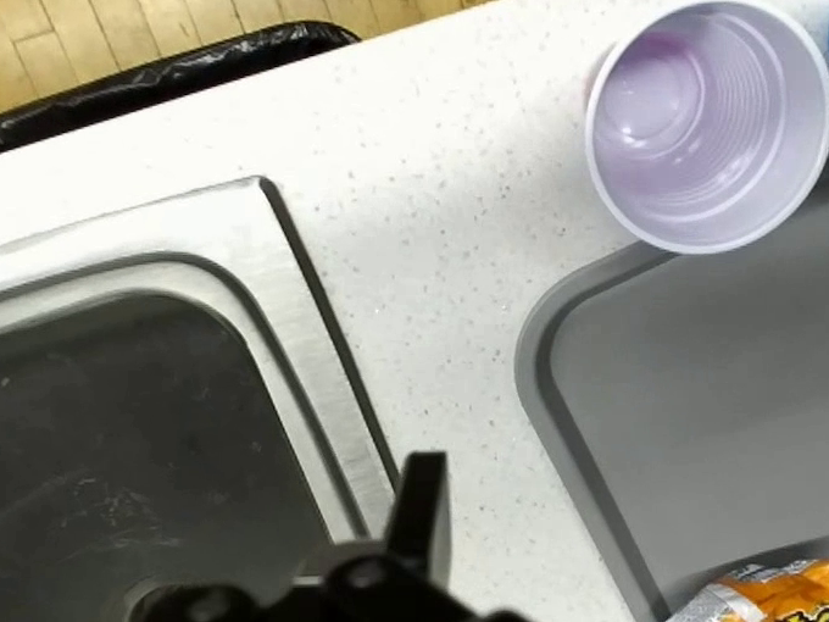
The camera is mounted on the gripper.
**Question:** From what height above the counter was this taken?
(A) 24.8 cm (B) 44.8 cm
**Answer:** (B)

